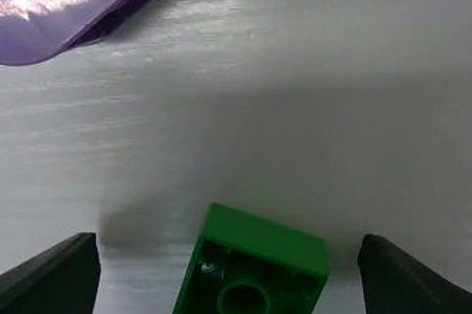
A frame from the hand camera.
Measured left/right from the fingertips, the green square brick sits 8mm to the right.
